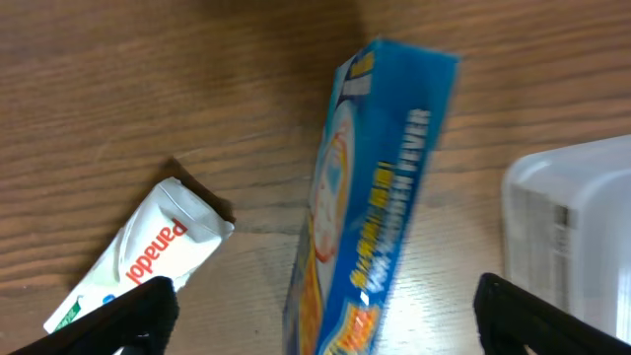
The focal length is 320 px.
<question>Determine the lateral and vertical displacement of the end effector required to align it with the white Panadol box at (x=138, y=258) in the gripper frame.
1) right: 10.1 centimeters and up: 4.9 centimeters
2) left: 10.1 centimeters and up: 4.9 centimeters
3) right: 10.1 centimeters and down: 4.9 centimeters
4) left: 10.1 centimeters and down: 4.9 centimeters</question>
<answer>4</answer>
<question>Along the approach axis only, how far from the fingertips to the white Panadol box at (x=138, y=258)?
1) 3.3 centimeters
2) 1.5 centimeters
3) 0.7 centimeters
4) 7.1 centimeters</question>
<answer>4</answer>
